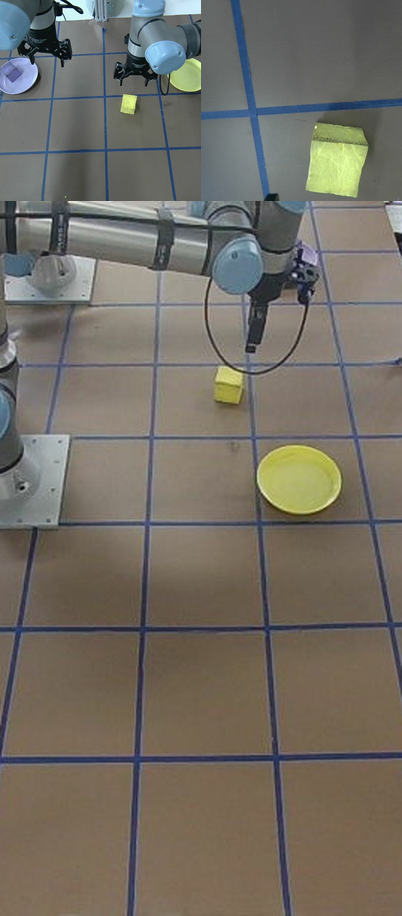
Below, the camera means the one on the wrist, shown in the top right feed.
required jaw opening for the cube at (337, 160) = 56 mm
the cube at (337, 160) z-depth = 231 mm
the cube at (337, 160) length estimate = 82 mm
